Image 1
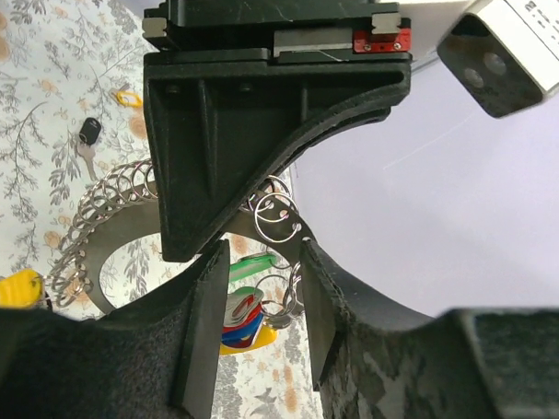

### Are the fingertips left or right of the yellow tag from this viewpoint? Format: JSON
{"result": "right"}

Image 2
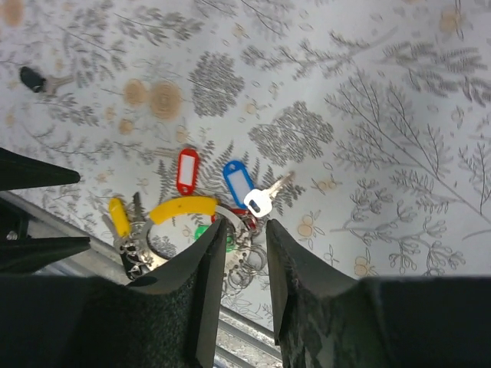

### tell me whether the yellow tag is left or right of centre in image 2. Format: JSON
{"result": "left"}

